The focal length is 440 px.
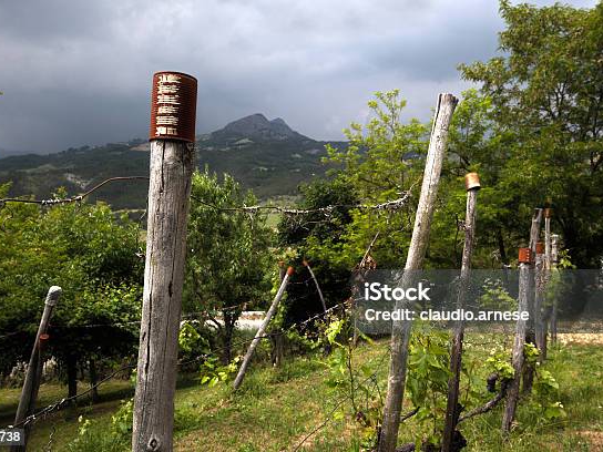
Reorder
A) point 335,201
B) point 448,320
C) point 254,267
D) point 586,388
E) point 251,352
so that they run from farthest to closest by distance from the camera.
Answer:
1. point 335,201
2. point 254,267
3. point 251,352
4. point 586,388
5. point 448,320

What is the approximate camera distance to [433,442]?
14.5 ft

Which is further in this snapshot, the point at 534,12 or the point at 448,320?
the point at 534,12

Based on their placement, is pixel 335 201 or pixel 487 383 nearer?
pixel 487 383

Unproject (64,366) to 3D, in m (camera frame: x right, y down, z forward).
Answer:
(-10.33, 6.12, 18.96)

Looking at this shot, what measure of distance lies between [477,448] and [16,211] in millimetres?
25379

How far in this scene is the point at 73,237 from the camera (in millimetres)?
21948

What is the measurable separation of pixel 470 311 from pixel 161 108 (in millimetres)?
8407

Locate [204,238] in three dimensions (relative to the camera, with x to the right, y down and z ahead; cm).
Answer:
(-443, 58, 1997)

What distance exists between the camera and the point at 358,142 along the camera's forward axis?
20919 millimetres

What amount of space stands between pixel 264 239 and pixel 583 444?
17.0 meters

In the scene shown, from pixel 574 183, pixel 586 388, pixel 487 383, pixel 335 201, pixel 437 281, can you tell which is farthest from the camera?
pixel 335 201

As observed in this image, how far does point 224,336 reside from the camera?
71.6 feet

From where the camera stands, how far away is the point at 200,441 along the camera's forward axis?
812cm

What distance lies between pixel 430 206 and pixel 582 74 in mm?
19002

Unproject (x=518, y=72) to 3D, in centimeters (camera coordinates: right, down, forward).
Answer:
(965, -684, 1989)

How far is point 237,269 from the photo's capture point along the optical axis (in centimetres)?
2024

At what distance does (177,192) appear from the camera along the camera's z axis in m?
2.44

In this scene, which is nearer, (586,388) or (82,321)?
(586,388)

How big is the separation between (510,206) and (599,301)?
21.9ft

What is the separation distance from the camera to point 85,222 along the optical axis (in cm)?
2275

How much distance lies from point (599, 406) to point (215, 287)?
15.4m

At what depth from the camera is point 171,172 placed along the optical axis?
7.98 feet
